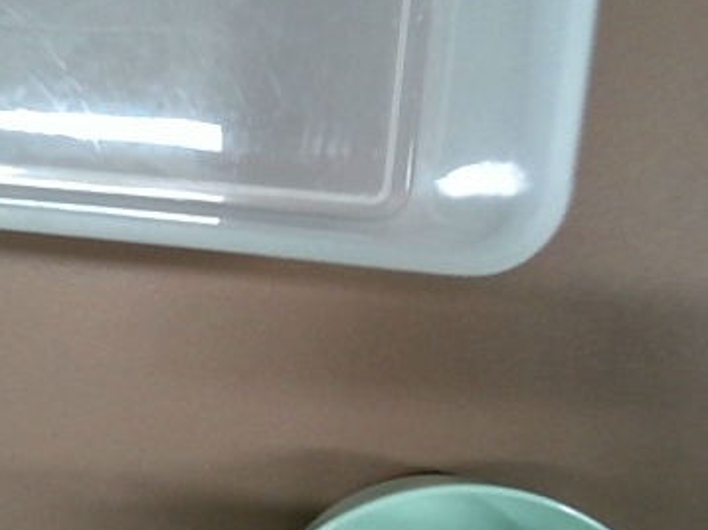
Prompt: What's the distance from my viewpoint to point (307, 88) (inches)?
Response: roughly 8.7 inches

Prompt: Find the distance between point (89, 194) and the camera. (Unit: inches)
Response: roughly 8.5 inches

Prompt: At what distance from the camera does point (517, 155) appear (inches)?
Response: roughly 8.9 inches

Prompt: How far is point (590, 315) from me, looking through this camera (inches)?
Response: roughly 9.0 inches

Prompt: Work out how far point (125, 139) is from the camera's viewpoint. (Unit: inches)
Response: roughly 8.5 inches

